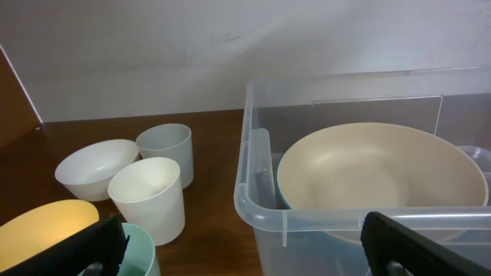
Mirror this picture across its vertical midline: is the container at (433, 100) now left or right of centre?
Left
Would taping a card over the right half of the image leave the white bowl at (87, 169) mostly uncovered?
Yes
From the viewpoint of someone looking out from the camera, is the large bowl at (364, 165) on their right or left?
Right
